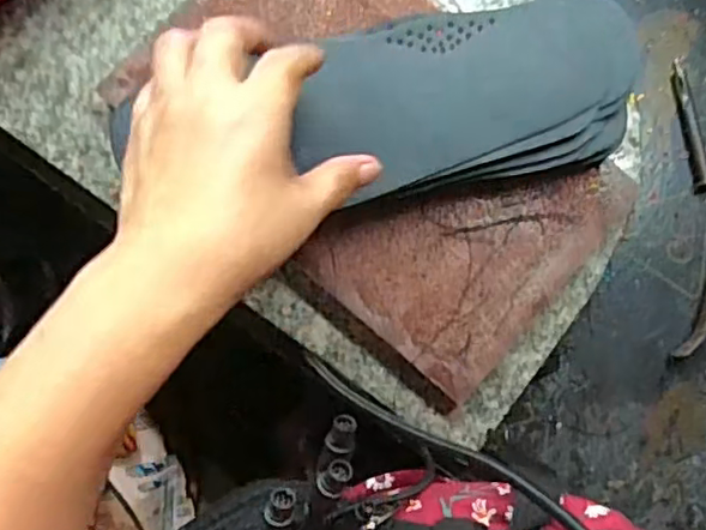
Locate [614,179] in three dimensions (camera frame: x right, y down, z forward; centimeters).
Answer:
(16.7, -5.4, 44.4)

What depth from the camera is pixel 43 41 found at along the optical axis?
0.489 meters

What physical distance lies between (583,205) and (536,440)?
15.8cm

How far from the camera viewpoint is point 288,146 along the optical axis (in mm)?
331

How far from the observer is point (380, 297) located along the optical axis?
0.443 m

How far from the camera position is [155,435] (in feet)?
2.254

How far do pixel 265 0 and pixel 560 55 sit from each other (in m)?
0.178

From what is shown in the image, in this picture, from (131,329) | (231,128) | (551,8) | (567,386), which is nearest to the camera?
(131,329)

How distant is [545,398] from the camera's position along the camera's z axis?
18.48 inches

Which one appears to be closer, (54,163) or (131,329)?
(131,329)

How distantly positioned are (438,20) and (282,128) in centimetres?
14.4

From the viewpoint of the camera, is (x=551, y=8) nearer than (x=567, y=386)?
Yes

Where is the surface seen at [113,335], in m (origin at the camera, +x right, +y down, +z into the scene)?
(-0.085, 0.027, 0.289)

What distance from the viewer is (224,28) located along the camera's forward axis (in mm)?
347

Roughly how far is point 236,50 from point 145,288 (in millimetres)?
118

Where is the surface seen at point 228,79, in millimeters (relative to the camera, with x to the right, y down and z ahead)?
(-50, -79, 338)

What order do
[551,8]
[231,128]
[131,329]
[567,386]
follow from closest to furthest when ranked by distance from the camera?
1. [131,329]
2. [231,128]
3. [551,8]
4. [567,386]

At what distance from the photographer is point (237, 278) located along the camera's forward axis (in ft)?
1.031

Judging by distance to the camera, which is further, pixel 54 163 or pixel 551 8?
pixel 54 163

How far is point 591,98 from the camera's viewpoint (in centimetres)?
41.2

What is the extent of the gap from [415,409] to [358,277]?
9.1cm

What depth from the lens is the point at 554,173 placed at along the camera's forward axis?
44.6 centimetres

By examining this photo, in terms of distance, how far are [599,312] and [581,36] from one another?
0.587 ft
